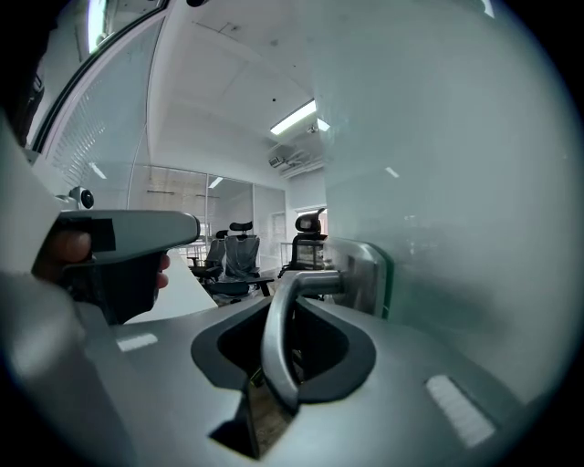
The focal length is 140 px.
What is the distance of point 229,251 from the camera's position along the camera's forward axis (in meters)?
1.86

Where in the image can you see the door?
(456, 227)

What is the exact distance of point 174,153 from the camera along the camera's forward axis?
2.25 meters

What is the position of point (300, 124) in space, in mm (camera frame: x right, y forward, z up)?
(291, 2976, 2711)

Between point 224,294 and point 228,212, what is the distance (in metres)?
2.30

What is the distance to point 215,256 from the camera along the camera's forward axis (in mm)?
2487

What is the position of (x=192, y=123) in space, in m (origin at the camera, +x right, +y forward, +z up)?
(-2.282, 2.352, 2.550)

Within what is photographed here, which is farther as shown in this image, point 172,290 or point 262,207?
point 262,207

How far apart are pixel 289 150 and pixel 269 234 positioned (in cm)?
285.2

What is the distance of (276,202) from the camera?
14.167ft

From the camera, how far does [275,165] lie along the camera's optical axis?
4.13 m

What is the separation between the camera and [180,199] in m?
2.47

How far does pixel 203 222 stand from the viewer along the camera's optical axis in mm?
2809

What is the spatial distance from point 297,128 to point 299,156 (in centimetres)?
83.9

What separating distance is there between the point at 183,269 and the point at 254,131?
379.5 centimetres

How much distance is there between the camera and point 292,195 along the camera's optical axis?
473.4cm

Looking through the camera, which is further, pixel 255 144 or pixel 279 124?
pixel 255 144

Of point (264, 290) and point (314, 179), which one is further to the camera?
point (314, 179)

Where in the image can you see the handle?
(276, 351)
